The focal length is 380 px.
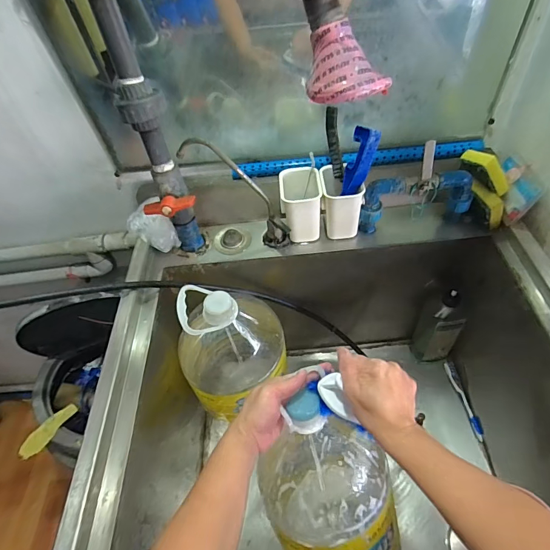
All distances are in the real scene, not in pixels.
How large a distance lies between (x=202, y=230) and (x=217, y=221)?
51mm

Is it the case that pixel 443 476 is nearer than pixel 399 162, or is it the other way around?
pixel 443 476

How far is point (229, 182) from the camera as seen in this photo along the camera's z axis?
77.1 cm

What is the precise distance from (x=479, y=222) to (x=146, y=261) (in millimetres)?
638

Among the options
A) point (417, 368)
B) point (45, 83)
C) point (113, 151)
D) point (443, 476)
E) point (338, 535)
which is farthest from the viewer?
point (417, 368)

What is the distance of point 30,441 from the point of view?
0.836 m

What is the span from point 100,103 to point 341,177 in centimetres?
45.2

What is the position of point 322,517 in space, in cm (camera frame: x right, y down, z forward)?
(6.0, 30.0, 48.5)

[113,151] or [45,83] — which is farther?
[113,151]

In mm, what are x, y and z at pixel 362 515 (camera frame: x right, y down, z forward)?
(111, 304, 494)

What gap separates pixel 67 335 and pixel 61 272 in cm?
16.3

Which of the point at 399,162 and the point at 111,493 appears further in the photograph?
the point at 399,162

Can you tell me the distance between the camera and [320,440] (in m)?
0.497

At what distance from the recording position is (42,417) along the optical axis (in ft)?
2.801

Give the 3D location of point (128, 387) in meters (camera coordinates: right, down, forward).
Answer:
(-0.216, 0.165, 0.584)

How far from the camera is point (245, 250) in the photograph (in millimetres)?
736

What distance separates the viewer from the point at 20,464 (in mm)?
1417

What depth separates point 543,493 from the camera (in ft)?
2.742

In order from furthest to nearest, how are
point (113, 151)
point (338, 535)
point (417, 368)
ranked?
1. point (417, 368)
2. point (113, 151)
3. point (338, 535)

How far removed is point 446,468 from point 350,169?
18.72 inches

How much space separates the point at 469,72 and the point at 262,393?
62.7 centimetres

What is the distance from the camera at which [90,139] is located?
72.5 cm

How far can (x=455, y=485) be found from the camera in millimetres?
359
